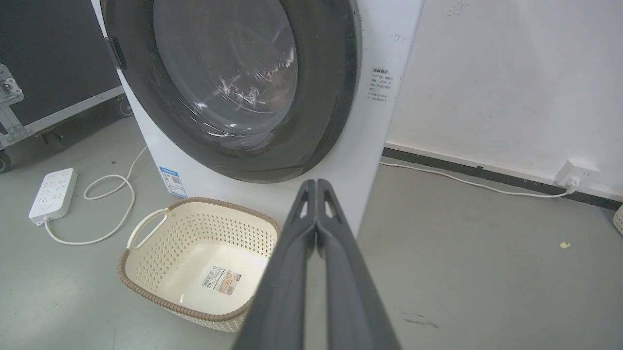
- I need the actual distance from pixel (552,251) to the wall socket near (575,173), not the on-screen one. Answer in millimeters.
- Roughly 314 millimeters
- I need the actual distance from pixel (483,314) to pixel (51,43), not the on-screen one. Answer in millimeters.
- Roughly 1626 millimeters
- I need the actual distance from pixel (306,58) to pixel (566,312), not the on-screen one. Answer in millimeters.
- Roughly 858 millimeters
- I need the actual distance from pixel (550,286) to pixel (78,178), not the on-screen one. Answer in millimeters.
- Roughly 1566 millimeters
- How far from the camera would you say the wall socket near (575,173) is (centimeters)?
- Roughly 78.0 centimeters
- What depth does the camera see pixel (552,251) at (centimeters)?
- Roughly 68.8 centimeters
